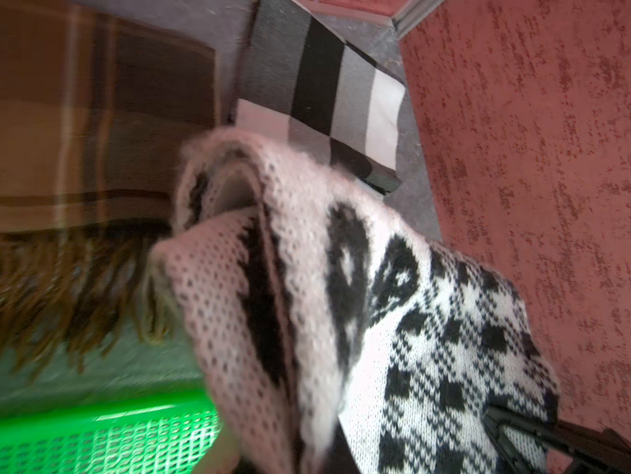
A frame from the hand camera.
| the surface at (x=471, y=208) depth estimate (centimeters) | 62.5 |
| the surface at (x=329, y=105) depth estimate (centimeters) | 44.0 |
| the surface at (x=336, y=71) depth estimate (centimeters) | 45.4 |
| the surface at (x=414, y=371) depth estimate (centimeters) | 19.1 |
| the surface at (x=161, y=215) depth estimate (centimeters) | 27.9 |
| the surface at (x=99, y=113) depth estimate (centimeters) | 25.5 |
